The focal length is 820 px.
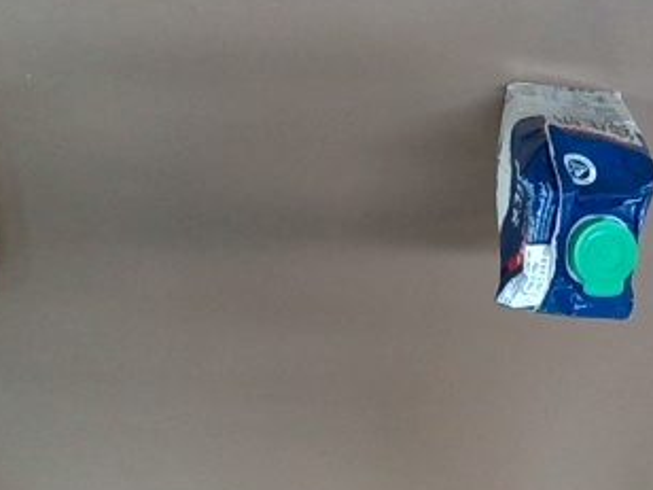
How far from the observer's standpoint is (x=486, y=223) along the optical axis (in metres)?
0.571

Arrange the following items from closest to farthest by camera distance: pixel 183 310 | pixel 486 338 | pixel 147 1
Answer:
pixel 147 1 < pixel 486 338 < pixel 183 310

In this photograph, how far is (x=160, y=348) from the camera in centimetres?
66.2

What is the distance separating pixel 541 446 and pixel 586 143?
0.328 meters

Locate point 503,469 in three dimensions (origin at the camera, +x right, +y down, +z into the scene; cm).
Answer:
(14.1, 18.0, 64.1)

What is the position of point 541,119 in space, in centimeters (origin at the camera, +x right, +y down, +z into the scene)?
(11.1, -6.5, 41.2)

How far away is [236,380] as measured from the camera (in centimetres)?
65.9

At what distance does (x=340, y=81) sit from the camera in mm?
557

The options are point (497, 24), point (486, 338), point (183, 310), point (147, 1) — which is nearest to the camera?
point (497, 24)

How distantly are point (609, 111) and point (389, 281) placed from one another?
20.8 cm

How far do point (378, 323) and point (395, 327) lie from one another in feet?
0.043

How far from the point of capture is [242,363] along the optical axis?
0.652m

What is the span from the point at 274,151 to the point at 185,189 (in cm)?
7.3

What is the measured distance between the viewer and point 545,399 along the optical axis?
61.1 centimetres

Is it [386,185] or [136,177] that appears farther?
[136,177]

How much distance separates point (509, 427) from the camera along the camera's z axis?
24.66 inches

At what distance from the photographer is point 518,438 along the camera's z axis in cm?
62.8

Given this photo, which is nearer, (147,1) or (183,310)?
(147,1)

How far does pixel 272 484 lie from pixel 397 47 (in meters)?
0.370

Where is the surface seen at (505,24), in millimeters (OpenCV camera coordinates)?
(116, -143, 520)

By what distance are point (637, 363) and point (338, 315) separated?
22.7cm

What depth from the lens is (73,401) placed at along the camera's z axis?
0.697 metres

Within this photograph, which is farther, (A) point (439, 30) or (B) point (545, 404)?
(B) point (545, 404)
